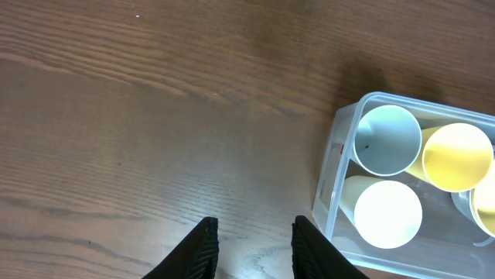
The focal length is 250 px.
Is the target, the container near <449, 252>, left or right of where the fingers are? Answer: right
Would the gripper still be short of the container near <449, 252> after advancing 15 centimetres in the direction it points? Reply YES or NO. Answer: YES
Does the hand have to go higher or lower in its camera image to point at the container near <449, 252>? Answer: down
